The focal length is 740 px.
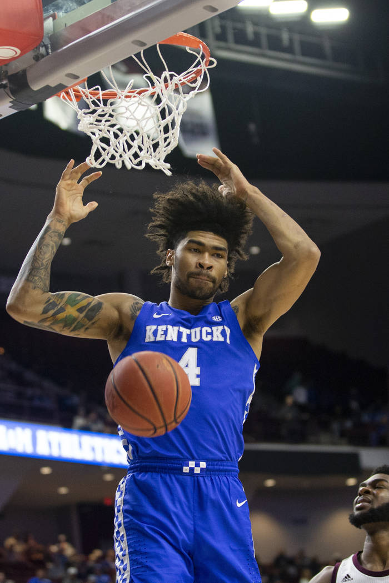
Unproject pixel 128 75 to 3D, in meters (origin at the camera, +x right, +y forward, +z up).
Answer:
(-0.53, 5.95, 1.74)

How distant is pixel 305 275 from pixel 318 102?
512 inches

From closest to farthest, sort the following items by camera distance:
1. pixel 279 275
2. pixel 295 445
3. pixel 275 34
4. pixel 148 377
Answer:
pixel 148 377, pixel 279 275, pixel 275 34, pixel 295 445

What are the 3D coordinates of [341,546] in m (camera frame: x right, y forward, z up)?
(3.75, 18.84, -6.50)

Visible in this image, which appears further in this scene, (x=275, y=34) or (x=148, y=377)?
(x=275, y=34)

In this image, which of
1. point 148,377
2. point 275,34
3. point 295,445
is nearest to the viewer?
point 148,377

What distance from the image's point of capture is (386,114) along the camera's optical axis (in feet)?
50.0

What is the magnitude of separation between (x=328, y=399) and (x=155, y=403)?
54.4 feet

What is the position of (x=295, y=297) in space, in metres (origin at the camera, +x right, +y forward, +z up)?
(0.42, 3.08, -0.03)

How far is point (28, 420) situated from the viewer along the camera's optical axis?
13.8 metres

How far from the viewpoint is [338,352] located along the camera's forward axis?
19.3m

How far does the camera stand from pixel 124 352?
2.97 metres

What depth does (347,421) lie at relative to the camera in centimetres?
1778

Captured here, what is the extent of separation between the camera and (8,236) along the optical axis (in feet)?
54.7

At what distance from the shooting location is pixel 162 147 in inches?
153

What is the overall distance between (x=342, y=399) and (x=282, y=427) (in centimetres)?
216

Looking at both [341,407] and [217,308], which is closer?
[217,308]

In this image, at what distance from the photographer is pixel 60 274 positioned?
778 inches

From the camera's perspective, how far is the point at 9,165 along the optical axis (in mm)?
14461

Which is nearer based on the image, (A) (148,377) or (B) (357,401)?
(A) (148,377)

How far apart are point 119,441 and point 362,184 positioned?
764 centimetres

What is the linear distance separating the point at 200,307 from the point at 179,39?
5.19 feet

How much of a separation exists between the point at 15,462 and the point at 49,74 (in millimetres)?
12160
